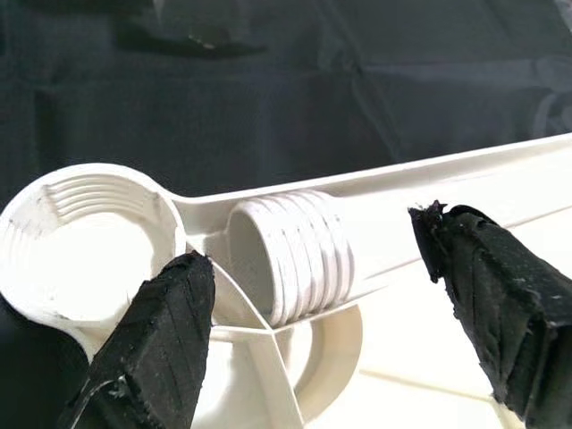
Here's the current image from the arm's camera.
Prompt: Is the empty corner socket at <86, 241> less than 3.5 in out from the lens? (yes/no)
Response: no

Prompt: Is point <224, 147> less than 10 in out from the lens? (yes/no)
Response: yes

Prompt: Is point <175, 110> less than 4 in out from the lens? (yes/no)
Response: no

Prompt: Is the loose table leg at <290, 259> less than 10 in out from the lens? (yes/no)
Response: yes

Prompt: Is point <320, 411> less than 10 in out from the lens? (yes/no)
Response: yes

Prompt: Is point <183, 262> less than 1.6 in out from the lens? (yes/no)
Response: no

